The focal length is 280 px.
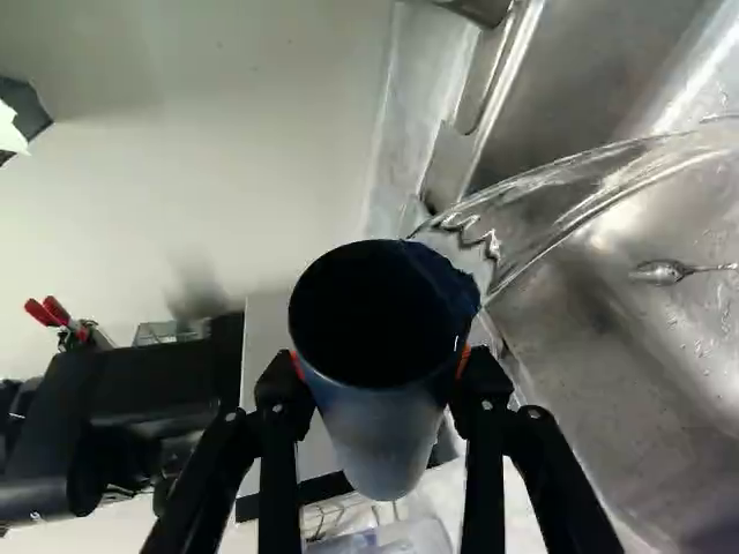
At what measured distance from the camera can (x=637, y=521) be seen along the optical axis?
0.689ft

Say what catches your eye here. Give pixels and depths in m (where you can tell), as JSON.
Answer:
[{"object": "clear stream", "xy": [577, 191]}, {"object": "spoon", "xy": [661, 271], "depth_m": 0.334}, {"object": "cup", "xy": [387, 439], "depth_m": 0.117}]

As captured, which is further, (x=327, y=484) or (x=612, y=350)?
(x=327, y=484)

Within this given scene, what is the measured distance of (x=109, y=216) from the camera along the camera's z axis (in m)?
0.447

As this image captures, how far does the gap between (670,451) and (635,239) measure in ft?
0.837

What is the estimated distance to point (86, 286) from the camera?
0.536m

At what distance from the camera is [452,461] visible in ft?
1.510

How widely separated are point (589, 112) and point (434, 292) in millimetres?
355

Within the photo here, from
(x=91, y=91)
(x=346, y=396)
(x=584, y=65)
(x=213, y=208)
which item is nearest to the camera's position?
(x=346, y=396)

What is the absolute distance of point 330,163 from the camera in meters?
0.470

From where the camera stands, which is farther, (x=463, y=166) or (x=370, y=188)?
(x=370, y=188)

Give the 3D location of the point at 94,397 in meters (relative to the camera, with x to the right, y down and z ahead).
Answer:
(-0.449, 0.172, 0.423)

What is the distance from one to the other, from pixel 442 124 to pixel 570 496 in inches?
18.16

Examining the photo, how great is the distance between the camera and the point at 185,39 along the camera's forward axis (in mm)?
316

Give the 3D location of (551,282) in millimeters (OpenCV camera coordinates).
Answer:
(248, -9, 397)

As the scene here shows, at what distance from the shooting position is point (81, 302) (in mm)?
561

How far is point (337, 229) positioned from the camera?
0.577 meters

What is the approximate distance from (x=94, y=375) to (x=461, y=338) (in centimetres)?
61.4
